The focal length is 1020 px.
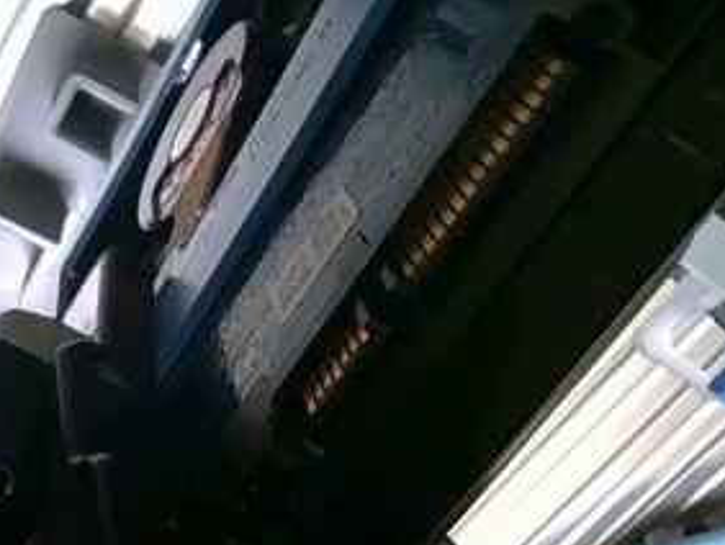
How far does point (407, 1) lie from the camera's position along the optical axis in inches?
4.69

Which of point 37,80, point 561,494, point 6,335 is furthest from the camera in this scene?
point 561,494

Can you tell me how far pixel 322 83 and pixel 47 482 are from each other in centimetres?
5.6

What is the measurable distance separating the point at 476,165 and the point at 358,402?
26 mm

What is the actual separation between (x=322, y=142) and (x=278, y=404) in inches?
1.32

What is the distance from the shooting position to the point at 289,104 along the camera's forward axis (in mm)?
132

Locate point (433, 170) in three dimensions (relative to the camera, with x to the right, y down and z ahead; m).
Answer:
(0.006, -0.009, 0.101)

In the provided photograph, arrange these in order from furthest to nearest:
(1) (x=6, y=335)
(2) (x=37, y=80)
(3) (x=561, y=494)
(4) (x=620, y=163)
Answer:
(3) (x=561, y=494)
(2) (x=37, y=80)
(1) (x=6, y=335)
(4) (x=620, y=163)

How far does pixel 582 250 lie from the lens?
9.9cm

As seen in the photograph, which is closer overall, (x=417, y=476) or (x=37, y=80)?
(x=417, y=476)

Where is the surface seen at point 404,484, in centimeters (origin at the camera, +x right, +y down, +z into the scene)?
(0.4, 2.2, 10.6)

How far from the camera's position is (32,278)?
46.6 cm

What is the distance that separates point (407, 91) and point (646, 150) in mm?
27

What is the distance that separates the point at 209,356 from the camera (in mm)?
125

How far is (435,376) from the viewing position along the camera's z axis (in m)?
0.10

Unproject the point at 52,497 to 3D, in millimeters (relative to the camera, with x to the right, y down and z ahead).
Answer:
(-30, 22, 96)

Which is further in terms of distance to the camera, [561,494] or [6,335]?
[561,494]

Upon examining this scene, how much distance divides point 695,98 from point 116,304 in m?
0.08

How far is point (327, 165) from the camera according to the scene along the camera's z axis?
0.12 m

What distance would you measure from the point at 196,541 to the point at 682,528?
0.55 m

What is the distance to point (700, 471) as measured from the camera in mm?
581

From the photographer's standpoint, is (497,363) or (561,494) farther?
(561,494)

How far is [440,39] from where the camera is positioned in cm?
11.0
